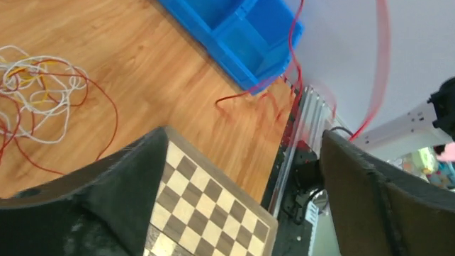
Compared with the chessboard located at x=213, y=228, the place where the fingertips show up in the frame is higher.
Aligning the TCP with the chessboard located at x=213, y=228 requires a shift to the left.
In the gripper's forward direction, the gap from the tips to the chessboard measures 64 mm.
